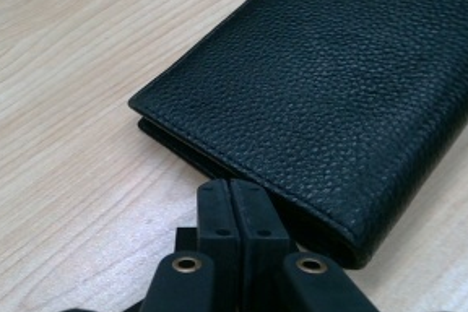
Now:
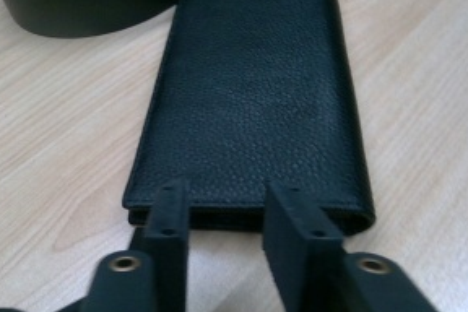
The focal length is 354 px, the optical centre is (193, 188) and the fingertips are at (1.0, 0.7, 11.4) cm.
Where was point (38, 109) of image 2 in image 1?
[143, 34]
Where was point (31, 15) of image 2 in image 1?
out of view
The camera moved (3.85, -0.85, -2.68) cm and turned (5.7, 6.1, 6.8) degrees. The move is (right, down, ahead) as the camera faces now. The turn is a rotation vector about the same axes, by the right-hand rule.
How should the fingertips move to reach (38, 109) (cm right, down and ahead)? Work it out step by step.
In image 1: (143, 34)
Lens distortion: small
Corrected for the turn = (143, 34) rotated by (-5.7, -6.1, -6.8) degrees = (91, 80)
Parallax in x = 91 - 38 = 53 px
Pixels from centre = 91 - 193 = -102 px
Depth = (focal length · move right - pixels from centre · move ahead) / parallax = (354 · 3.85 - (-102) · (-2.68)) / 53 = (1362.9 - 273.36) / 53 = 1089.54 / 53 = 20.6 cm
Right of the camera = (x - centre x) · depth / focal length = (38 - 193) · 20.6 / 354 = -9.0 cm
Down from the camera = (y - centre y) · depth / focal length = (109 - 188) · 20.6 / 354 = -4.6 cm
Offset = (right, down, depth) - fingertips = (-9.0, -4.6, 20.6) - (1.0, 0.7, 11.4) = (-10.0, -5.3, 9.2) cm
Between the fingers? no
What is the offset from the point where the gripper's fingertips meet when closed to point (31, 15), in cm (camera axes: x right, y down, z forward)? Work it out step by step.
In image 1: out of view, so can't triangulate
Depth by eye ≈ 23.3 cm
Right of the camera ≈ -10.8 cm
Down from the camera ≈ -11.5 cm
Offset = (right, down, depth) - fingertips = (-10.8, -11.5, 23.3) - (1.0, 0.7, 11.4) = (-11.8, -12.2, 11.9) cm
Between the fingers? no
